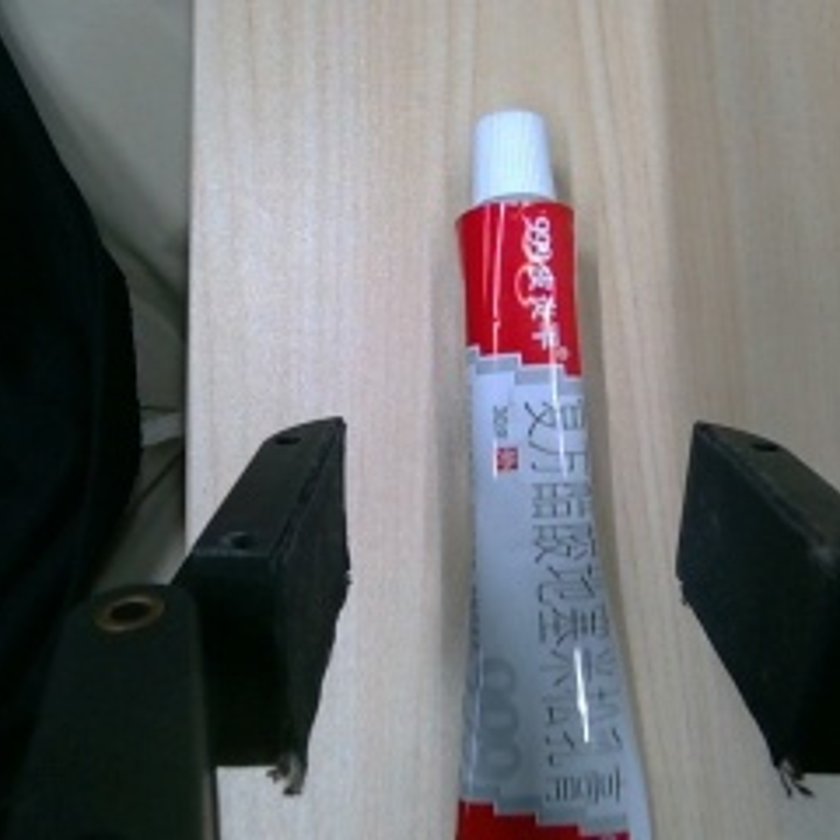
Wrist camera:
Hey, could you tell me where the red-and-white ointment tube sits relative to the gripper camera? Give me x, y, z in inches, with the axes defined as x right, y down, z forward.
(0.7, 2.2, 4.9)

